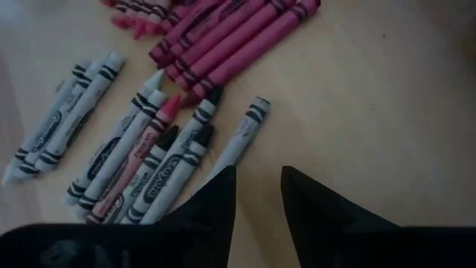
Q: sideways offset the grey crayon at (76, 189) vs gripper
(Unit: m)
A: left 0.099 m
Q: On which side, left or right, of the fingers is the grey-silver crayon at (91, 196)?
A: left
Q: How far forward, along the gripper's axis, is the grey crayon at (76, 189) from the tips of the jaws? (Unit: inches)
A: about 0.6 in
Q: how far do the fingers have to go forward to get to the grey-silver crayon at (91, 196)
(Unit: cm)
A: about 1.2 cm
